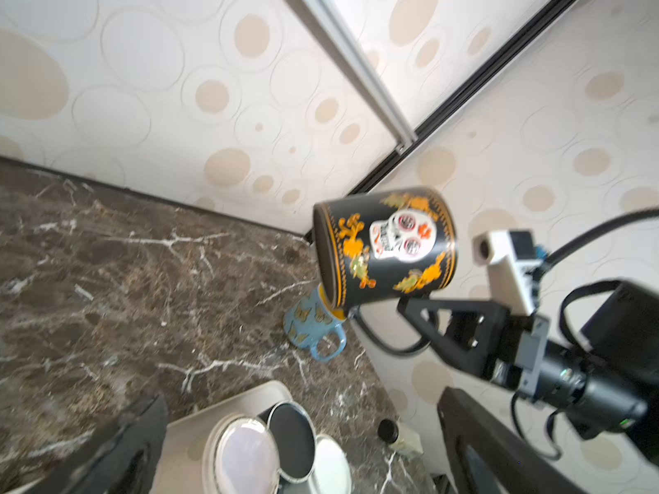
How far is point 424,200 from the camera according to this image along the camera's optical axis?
0.843 ft

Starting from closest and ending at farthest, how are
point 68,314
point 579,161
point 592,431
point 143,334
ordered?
1. point 592,431
2. point 68,314
3. point 143,334
4. point 579,161

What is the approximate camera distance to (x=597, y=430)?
26.6 centimetres

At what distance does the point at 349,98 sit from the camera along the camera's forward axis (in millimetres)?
623

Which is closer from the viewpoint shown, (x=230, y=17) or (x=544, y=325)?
(x=544, y=325)

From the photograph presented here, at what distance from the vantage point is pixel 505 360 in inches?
9.72

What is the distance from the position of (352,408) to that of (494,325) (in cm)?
42.8

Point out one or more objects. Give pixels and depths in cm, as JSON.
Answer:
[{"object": "mug", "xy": [387, 248], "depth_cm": 24.0}, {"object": "blue cup", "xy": [308, 320], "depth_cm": 53.8}]

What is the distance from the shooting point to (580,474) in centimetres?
60.7

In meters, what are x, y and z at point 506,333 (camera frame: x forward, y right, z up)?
(0.261, 0.155, -0.072)

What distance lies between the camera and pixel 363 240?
23.8 cm

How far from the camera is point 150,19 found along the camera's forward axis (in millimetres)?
345

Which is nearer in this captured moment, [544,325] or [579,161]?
[544,325]

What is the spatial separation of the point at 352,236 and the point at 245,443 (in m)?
0.207

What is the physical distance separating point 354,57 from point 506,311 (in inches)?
18.47

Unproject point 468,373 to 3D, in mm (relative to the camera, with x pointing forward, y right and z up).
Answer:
(257, 122, -105)

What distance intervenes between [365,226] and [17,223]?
0.422 meters

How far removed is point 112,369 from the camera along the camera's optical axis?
0.301 metres
